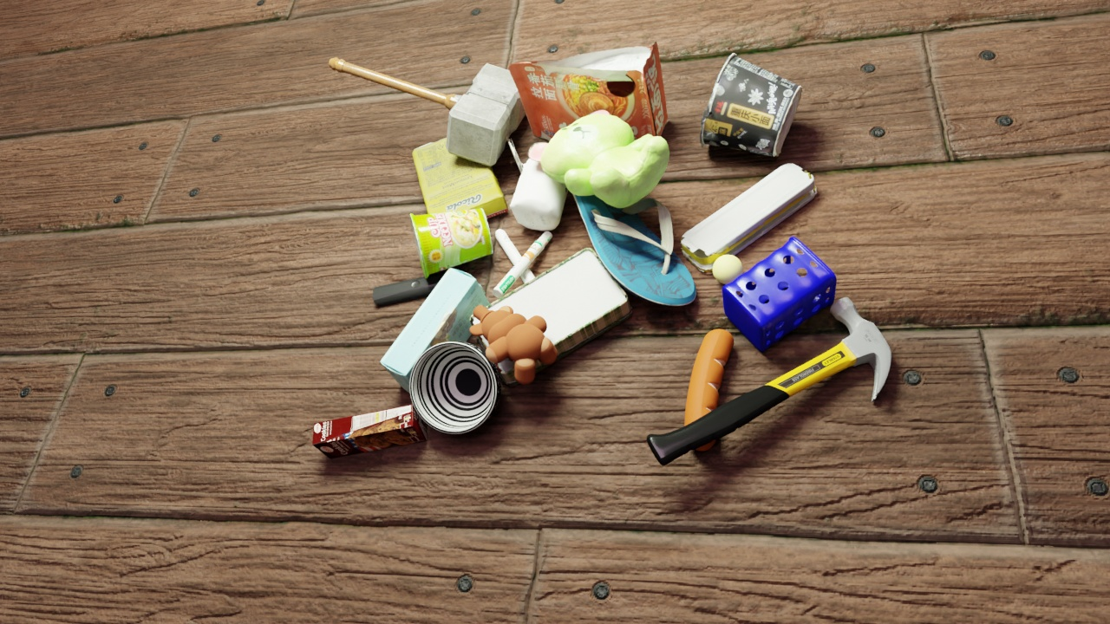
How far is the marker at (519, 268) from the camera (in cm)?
115.3
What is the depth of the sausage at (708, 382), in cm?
99.3
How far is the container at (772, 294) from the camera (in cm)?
101.2
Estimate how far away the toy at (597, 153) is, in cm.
111.9
